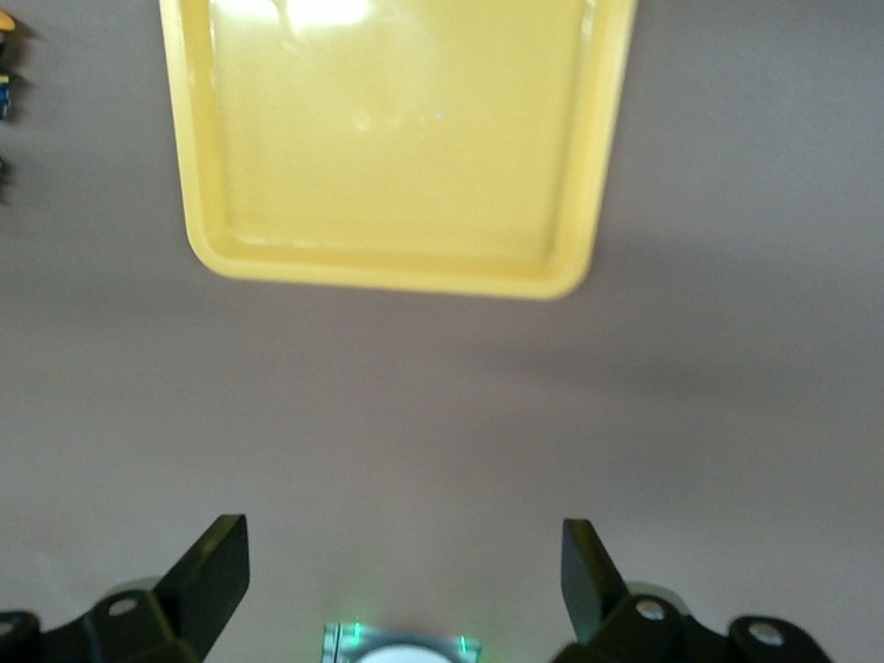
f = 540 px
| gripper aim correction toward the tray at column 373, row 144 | 4.5 cm left, 18.2 cm up. |
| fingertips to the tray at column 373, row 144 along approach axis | 29.6 cm. |
